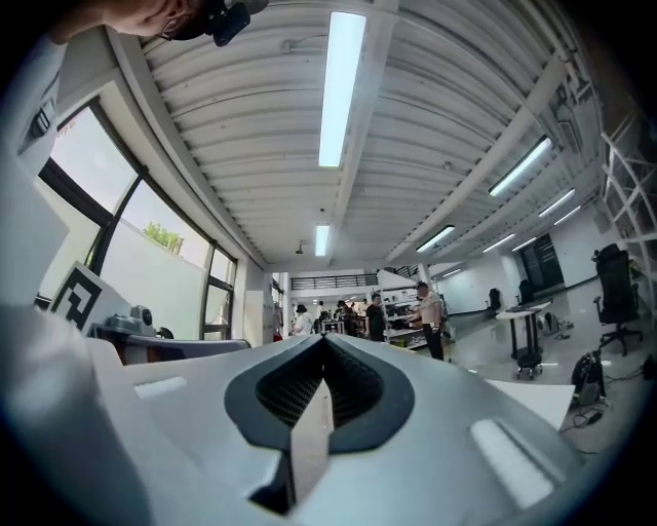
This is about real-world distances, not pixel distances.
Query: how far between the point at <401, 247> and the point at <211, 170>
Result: 3.83 m
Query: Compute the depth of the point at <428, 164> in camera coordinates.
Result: 1.49 m
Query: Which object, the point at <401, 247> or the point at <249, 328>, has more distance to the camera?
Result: the point at <401, 247>
